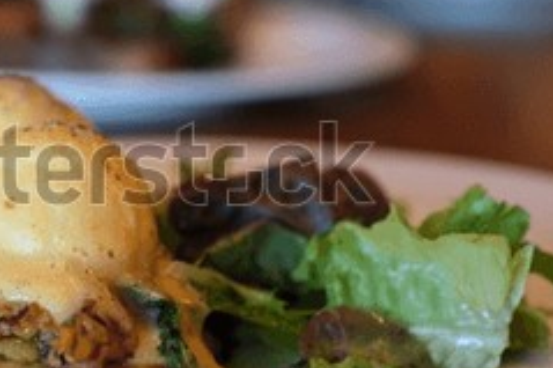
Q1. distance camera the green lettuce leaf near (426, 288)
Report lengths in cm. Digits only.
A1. 62

